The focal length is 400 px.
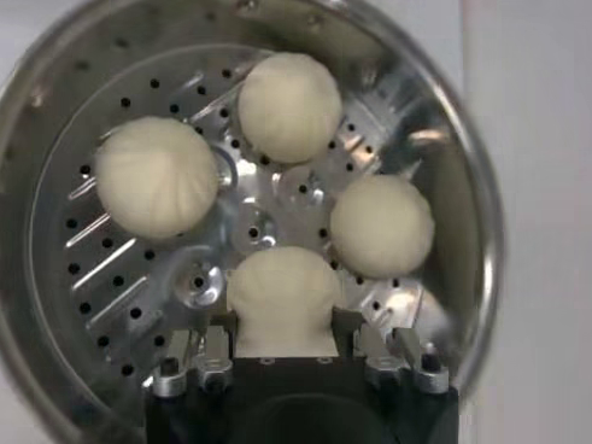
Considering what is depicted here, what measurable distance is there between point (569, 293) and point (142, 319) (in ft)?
1.42

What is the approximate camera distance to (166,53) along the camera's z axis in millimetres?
274

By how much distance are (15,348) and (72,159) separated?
12.3 centimetres

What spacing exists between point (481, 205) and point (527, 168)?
0.26 m

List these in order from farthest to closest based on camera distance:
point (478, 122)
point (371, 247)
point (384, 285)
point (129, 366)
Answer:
point (478, 122) > point (384, 285) > point (371, 247) > point (129, 366)

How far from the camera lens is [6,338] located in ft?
0.54

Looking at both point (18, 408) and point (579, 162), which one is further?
point (579, 162)

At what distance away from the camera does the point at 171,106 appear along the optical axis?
10.82 inches

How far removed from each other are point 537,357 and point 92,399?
42.1cm

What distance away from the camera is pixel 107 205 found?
0.742 feet

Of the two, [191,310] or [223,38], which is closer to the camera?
[191,310]

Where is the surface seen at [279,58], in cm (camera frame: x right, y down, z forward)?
(-1.2, -11.2, 27.5)

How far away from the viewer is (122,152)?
0.22 m

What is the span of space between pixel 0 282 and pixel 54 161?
0.09 m

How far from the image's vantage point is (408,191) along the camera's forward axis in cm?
28.0

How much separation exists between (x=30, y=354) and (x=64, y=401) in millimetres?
27

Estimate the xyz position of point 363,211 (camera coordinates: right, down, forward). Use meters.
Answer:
(0.045, -0.007, 0.271)

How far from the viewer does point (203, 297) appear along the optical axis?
25.6 cm

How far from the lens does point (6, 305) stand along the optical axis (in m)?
0.17

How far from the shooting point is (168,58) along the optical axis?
0.28 m

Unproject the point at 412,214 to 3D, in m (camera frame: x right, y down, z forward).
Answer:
(0.077, -0.005, 0.272)

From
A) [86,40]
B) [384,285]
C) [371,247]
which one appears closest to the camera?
[86,40]
